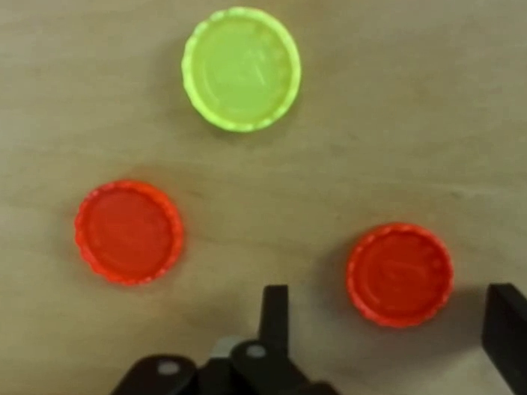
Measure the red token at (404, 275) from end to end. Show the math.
Physical size ≈ 3.2 cm
Opposite edges: (345, 271), (453, 279)
Size in pixels = √((453 - 345)² + (279 - 271)²) = 108 px
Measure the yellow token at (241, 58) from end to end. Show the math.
Physical size ≈ 3.3 cm
Opposite edges: (241, 7), (241, 132)
Size in pixels = 132 - 7 = 125 px
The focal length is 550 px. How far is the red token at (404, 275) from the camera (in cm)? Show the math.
Distance = focal length · physical size / size in pixels = 550 · 3.2 / 108 = 16.3 cm
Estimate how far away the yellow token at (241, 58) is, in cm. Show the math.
Distance = focal length · physical size / size in pixels = 550 · 3.3 / 125 = 14.5 cm
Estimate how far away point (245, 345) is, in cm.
12.3
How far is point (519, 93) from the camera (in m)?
0.154
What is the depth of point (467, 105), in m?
0.155
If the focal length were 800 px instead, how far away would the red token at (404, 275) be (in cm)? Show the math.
Distance = focal length · physical size / size in pixels = 800 · 3.2 / 108 = 23.7 cm
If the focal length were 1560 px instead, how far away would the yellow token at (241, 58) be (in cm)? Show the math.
Distance = focal length · physical size / size in pixels = 1560 · 3.3 / 125 = 41.2 cm
